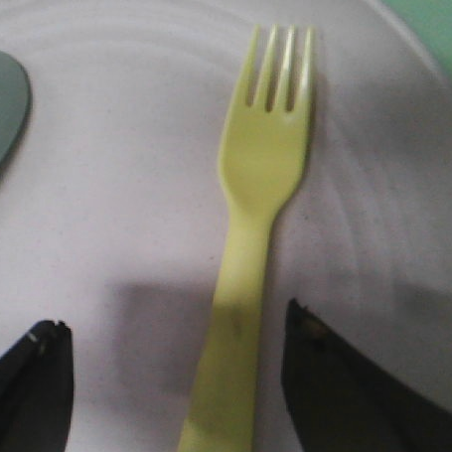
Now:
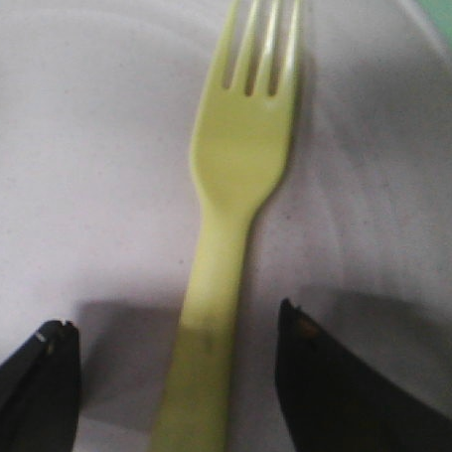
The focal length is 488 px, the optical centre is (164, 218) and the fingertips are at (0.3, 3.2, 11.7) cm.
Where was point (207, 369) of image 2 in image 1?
[236, 352]
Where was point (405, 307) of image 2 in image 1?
[413, 294]
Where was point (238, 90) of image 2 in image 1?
[260, 107]
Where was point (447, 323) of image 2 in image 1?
[451, 306]
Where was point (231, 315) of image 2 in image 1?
[257, 305]
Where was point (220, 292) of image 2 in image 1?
[246, 285]
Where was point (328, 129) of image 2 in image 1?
[340, 139]
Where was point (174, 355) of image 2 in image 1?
[206, 341]
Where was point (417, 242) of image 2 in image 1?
[422, 237]
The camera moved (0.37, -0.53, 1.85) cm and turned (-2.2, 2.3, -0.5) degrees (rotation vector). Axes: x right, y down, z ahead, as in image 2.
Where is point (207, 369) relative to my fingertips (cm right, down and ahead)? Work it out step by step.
In image 1: (236, 352)
Lens distortion: small
Without the rotation = (236, 352) rotated by (2.2, -2.3, 0.5) degrees = (214, 332)
Shift in y = 332 - 369 = -37 px
Pixels from centre = 332 - 218 = 114 px
Depth = (focal length * move down - pixels from centre * move ahead) / shift = (488 * (-0.53) - 114 * 1.85) / (-37) = (-258.64 - 210.9) / (-37) = -469.54 / (-37) = 12.7 cm
Right of the camera = (x - centre x) * depth / focal length = (207 - 164) * 12.7 / 488 = 1.1 cm
Down from the camera = (y - centre y) * depth / focal length = (369 - 218) * 12.7 / 488 = 3.9 cm
From the fingertips = (right, down, depth) - fingertips = (1.1, 3.9, 12.7) - (0.3, 3.2, 11.7) = (0.8, 0.7, 1.0) cm
Is that point where the fingertips would close? maybe
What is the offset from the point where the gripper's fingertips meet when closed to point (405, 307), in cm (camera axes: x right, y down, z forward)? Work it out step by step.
In image 1: (413, 294)
Lens distortion: small
Without the rotation = (413, 294) rotated by (2.2, -2.3, 0.5) degrees = (387, 276)
Shift in y = 276 - 307 = -31 px
Pixels from centre = 276 - 218 = 58 px
Depth = (focal length * move down - pixels from centre * move ahead) / shift = (488 * (-0.53) - 58 * 1.85) / (-31) = (-258.64 - 107.3) / (-31) = -365.94 / (-31) = 11.8 cm
Right of the camera = (x - centre x) * depth / focal length = (405 - 164) * 11.8 / 488 = 5.8 cm
Down from the camera = (y - centre y) * depth / focal length = (307 - 218) * 11.8 / 488 = 2.2 cm
From the fingertips = (right, down, depth) - fingertips = (5.8, 2.2, 11.8) - (0.3, 3.2, 11.7) = (5.5, -1.0, 0.1) cm
Is that point where the fingertips would close? no
